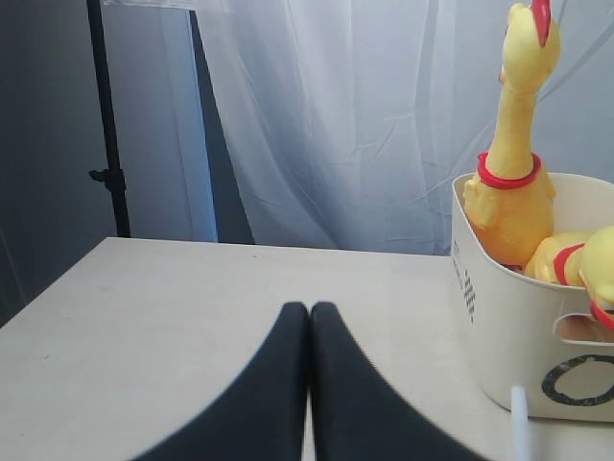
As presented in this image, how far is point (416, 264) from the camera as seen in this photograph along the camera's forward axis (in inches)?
25.42

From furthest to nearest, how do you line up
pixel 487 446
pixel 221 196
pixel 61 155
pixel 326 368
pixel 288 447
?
pixel 61 155 > pixel 221 196 > pixel 487 446 > pixel 326 368 > pixel 288 447

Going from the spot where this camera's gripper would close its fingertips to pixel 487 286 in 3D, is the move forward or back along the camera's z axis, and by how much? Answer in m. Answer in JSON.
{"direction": "forward", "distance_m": 0.276}

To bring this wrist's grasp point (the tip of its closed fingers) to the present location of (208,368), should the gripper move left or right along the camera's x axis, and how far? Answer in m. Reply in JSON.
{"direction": "left", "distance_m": 0.099}

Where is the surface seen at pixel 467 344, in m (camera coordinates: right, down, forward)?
(0.159, 0.133, 0.466)

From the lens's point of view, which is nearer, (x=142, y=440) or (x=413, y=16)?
(x=142, y=440)

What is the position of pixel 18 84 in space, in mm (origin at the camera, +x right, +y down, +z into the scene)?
(-669, -291, 1112)

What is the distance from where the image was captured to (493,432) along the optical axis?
1.317 ft

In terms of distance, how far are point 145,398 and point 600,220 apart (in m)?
0.508

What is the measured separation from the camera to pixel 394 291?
0.591m

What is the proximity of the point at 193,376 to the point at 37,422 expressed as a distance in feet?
0.448

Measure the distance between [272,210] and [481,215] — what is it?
596mm

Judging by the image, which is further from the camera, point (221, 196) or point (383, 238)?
point (221, 196)

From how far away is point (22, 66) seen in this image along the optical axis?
1091 mm

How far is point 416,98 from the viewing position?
28.43 inches

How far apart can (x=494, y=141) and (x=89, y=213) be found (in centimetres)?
108.7

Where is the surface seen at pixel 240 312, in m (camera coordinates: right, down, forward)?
(-0.077, 0.122, 0.557)

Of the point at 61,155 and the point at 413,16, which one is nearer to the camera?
the point at 413,16

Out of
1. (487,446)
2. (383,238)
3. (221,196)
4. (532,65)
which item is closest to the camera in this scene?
(532,65)

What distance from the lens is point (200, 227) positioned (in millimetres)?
1164

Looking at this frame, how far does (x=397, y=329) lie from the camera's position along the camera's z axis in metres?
0.524

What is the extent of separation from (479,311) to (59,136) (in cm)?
107.5

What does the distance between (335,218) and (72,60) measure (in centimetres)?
68.9

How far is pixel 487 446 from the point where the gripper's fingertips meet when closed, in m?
0.348

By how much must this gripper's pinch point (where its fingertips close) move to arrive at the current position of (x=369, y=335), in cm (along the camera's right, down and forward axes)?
(6.8, 10.6, 39.6)

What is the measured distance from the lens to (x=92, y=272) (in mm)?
651

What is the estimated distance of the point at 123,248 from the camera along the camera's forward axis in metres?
0.709
